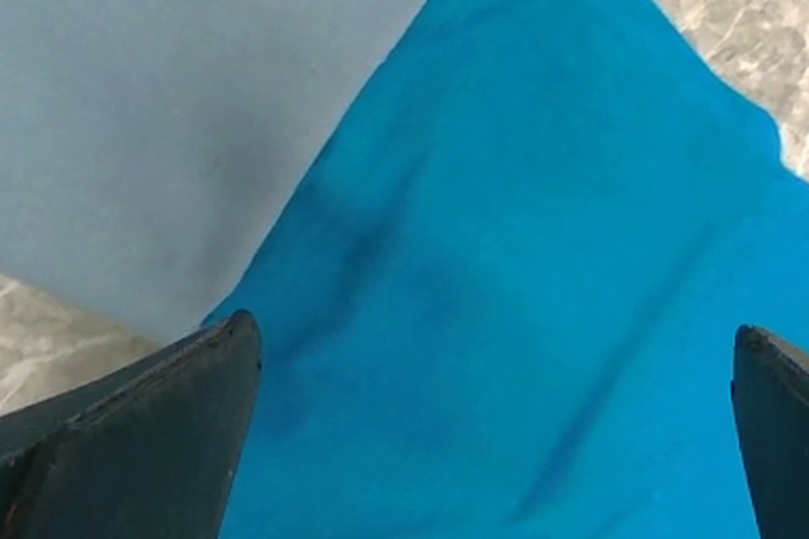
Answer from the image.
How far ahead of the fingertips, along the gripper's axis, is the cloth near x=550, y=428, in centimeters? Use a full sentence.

To be level with the cloth near x=550, y=428, the gripper must still advance 6.9 centimeters.

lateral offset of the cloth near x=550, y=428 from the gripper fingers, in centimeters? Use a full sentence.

Measured left/right from the fingertips, the cloth near x=550, y=428 sits 1.5 centimeters to the right.

